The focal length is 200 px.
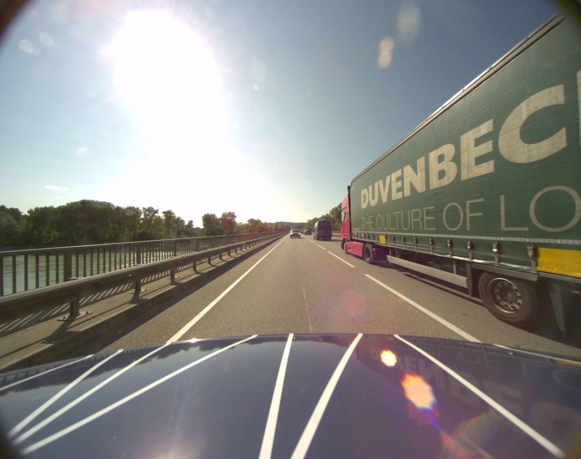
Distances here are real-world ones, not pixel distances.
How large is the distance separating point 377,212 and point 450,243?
3496 mm

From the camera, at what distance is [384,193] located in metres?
6.80

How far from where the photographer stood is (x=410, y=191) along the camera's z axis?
17.6 ft

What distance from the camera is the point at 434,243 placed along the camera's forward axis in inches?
177

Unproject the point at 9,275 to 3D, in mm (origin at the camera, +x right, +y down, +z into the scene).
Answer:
(-4622, 717, 3341)

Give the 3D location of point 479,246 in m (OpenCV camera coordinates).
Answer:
(3.15, 0.24, 3.42)

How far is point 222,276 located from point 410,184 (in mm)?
6768

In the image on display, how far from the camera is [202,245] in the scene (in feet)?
34.3

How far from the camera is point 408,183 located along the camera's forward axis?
18.0ft

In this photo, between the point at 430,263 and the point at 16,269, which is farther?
the point at 430,263

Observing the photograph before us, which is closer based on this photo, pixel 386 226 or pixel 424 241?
pixel 424 241

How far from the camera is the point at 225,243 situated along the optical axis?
13.9 meters

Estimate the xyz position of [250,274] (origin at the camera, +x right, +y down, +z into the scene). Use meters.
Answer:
(-1.60, 1.64, 7.86)

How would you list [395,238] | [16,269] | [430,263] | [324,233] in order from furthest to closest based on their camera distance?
[324,233], [395,238], [430,263], [16,269]

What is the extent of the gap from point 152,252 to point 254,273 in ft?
11.5

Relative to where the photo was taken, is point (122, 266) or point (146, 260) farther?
point (146, 260)

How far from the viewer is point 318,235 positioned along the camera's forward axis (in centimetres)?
2736

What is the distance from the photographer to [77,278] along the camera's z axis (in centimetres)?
437

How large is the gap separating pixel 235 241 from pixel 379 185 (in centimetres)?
1199

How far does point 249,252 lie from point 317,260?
17.9 feet

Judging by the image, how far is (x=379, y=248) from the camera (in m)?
7.65

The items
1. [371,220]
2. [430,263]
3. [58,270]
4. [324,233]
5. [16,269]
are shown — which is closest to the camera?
[16,269]

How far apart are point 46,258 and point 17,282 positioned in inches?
20.1
